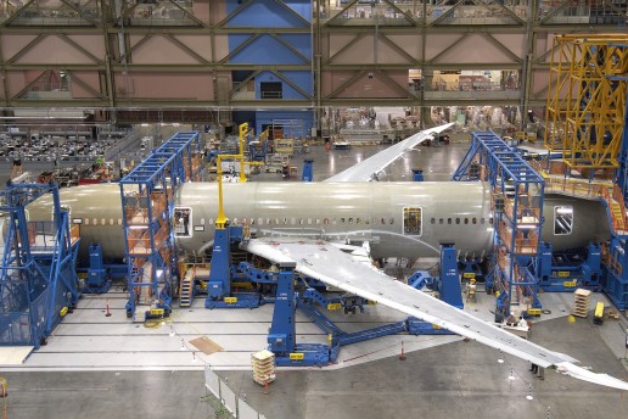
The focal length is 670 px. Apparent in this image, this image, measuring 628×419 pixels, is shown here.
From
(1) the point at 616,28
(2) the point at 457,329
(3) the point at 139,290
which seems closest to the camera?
(2) the point at 457,329

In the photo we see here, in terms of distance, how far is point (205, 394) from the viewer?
24544 mm

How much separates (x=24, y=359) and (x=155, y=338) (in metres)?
5.10

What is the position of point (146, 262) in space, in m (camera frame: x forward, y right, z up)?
(33.06, -8.14, -2.58)

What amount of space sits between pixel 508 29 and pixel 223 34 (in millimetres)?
27967

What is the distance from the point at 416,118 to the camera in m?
71.9

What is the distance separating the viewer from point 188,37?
67149 millimetres

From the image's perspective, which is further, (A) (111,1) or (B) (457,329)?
(A) (111,1)

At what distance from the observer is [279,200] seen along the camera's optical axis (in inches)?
1314

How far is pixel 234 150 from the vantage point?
59559 mm

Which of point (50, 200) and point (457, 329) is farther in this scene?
point (50, 200)

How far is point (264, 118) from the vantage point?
69562 mm

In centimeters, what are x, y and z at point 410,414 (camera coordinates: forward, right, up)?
(2313, 334, -708)

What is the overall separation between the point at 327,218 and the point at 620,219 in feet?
44.8

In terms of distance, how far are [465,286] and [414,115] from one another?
43.7 m

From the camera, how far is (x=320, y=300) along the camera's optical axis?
2884cm

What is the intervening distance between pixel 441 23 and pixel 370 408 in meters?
50.6

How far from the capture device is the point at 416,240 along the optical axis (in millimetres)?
33225

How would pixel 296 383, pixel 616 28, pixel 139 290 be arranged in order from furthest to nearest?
pixel 616 28 → pixel 139 290 → pixel 296 383

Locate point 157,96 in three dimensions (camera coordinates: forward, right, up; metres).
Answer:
(69.47, -15.97, 11.50)

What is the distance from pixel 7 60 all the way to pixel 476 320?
61733 millimetres

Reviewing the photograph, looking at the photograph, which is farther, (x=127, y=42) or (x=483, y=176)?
(x=127, y=42)

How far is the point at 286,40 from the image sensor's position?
219 feet
